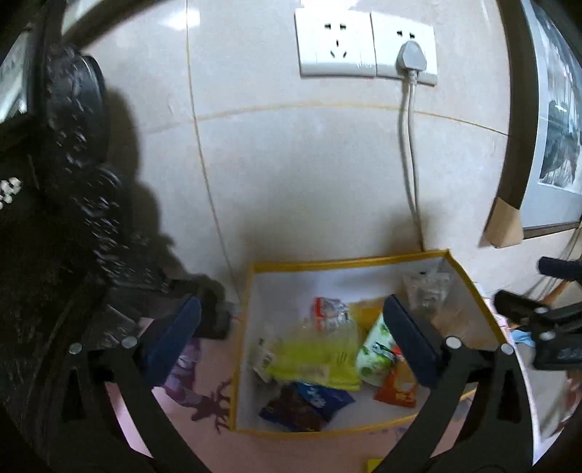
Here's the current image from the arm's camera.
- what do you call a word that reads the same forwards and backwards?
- a palindrome
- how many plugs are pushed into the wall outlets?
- there's just one plug in.
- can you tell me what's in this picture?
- a white bin with a yellowish rim holds an assortment of colorful packets on a table against a shiny tiled wall, with dark gripper parts in the foreground.
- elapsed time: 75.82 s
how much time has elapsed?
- 75.82 seconds
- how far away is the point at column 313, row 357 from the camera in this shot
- 10.1 inches
